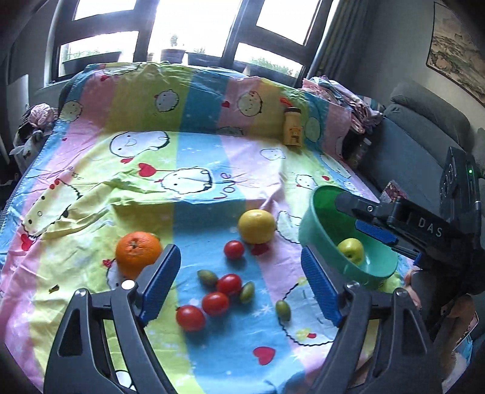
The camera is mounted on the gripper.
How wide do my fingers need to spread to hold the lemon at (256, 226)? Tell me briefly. About 5.6 cm across.
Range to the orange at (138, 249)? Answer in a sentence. I'd estimate 18.0 cm.
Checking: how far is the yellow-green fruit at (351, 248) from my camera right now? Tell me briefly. About 26.3 cm.
